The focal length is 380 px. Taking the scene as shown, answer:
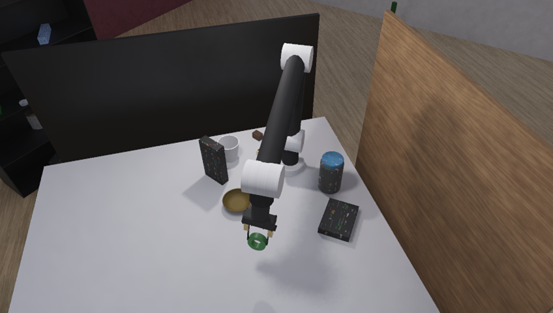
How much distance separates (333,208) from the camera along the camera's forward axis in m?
1.292

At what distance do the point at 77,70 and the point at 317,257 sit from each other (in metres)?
1.137

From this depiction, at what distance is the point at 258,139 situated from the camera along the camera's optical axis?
157.4cm

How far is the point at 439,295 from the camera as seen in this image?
1.440 metres

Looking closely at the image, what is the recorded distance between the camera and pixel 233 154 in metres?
1.463

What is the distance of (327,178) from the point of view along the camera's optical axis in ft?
4.300

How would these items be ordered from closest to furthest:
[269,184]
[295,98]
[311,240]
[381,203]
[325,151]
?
[269,184]
[295,98]
[311,240]
[325,151]
[381,203]

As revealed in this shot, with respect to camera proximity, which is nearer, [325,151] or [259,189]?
[259,189]

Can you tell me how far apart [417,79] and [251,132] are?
69.6 cm

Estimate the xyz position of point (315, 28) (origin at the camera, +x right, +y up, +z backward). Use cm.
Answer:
(16.7, 54.2, -159.2)

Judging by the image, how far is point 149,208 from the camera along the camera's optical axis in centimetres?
133.0

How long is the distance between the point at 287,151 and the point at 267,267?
0.427 m

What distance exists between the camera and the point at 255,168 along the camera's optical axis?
907mm

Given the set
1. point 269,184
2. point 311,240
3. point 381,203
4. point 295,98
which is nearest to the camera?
point 269,184

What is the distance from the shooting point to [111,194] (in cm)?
138.0

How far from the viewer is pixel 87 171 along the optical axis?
1.467 m

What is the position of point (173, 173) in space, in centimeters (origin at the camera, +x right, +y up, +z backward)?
(-39.9, -6.7, -145.3)

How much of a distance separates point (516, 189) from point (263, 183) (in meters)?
0.659

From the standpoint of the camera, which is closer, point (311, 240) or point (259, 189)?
point (259, 189)

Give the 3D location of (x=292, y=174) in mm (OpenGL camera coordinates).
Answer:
(61, -68, -1428)

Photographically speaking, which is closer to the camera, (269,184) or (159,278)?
(269,184)

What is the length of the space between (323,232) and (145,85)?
943 mm

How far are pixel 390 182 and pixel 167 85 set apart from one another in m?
1.052
